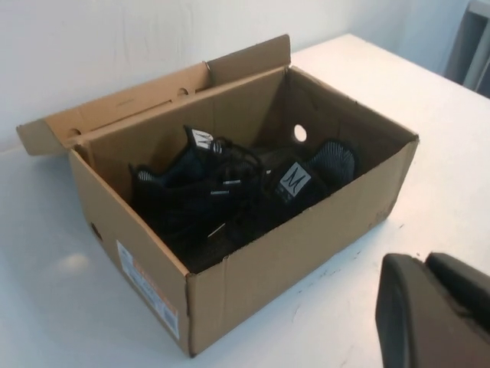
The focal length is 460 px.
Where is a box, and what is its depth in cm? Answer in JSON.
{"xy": [291, 252], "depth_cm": 45.8}
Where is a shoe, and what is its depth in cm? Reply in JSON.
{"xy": [306, 172], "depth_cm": 47.6}
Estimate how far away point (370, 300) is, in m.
0.509
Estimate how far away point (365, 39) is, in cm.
109.2
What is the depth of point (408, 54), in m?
1.248
